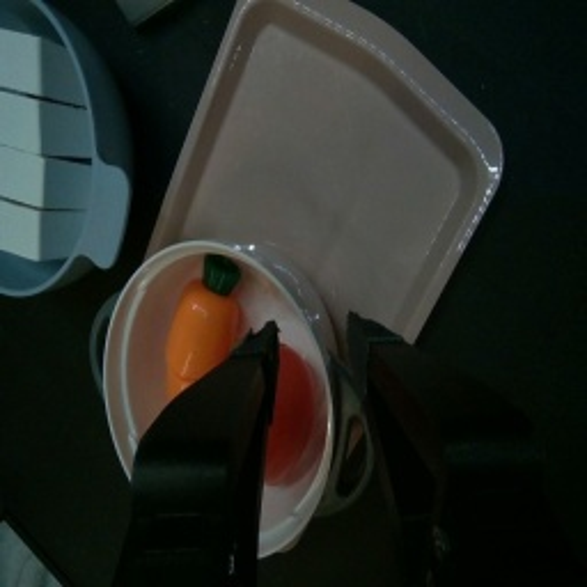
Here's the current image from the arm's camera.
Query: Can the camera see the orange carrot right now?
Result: yes
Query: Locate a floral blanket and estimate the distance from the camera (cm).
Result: not visible
